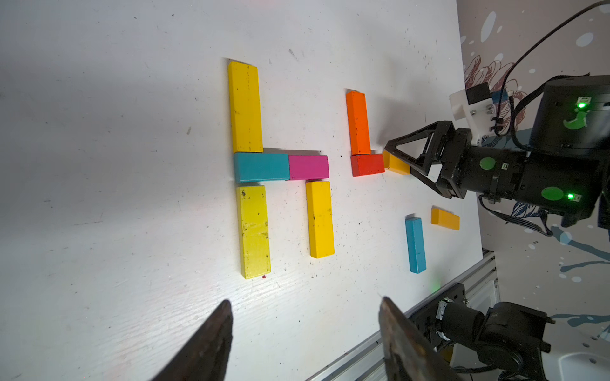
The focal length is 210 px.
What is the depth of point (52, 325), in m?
0.152
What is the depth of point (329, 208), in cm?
27.5
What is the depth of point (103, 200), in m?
0.171
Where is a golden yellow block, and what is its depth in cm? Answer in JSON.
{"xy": [316, 188], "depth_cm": 26.7}
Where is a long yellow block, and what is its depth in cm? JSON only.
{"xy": [251, 195], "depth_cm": 22.2}
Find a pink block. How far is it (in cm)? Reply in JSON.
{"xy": [308, 167], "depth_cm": 26.3}
